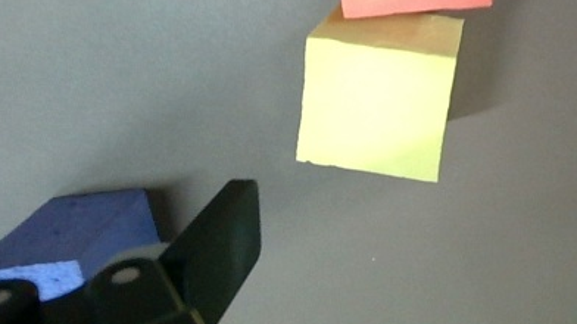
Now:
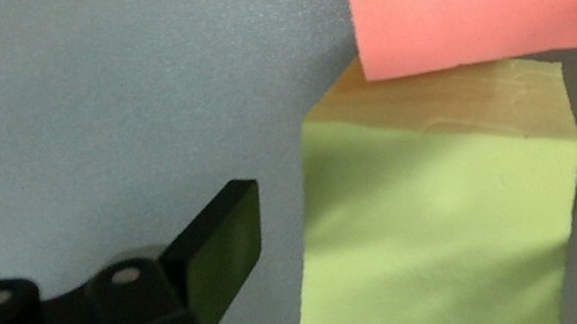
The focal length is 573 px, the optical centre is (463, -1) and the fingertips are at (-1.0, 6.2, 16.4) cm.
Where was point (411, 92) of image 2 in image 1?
[369, 26]
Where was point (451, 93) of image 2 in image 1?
[391, 29]
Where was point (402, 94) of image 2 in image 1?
[364, 28]
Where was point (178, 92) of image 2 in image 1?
[217, 20]
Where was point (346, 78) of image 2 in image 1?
[332, 16]
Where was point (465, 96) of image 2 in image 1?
[400, 32]
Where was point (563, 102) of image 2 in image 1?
[455, 39]
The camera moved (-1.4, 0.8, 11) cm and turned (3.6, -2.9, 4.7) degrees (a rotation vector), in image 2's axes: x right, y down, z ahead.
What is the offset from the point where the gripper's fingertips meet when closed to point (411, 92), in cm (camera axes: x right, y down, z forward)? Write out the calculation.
Match in image 1: (369, 26)
Lens distortion: small, but there's too little parallax to triangulate reliably
Depth ~ 14.8 cm
Right of the camera = (x - centre x) * depth / focal length = (411 - 463) * 14.8 / 573 = -1.3 cm
Down from the camera = (y - centre y) * depth / focal length = (92 - (-1)) * 14.8 / 573 = 2.4 cm
From the fingertips = (right, down, depth) - fingertips = (-1.3, 2.4, 14.8) - (-1.0, 6.2, 16.4) = (-0.3, -3.8, -1.6) cm
Between the fingers? no
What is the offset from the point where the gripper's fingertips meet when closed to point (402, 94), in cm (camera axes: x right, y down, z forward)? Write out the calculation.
Match in image 1: (364, 28)
Lens distortion: small
Corrected for the turn = (364, 28) rotated by (-3.6, 2.9, -4.7) degrees = (397, 71)
Disparity in y = 71 - 94 = -23 px
Pixels from centre = 71 - (-1) = 72 px
Depth = (focal length * move down - pixels from centre * move ahead) / disparity = (573 * 0.8 - 72 * 11) / (-23) = (458.4 - 792) / (-23) = -333.6 / (-23) = 14.5 cm
Right of the camera = (x - centre x) * depth / focal length = (402 - 463) * 14.5 / 573 = -1.5 cm
Down from the camera = (y - centre y) * depth / focal length = (94 - (-1)) * 14.5 / 573 = 2.4 cm
From the fingertips = (right, down, depth) - fingertips = (-1.5, 2.4, 14.5) - (-1.0, 6.2, 16.4) = (-0.5, -3.8, -1.9) cm
Between the fingers? no
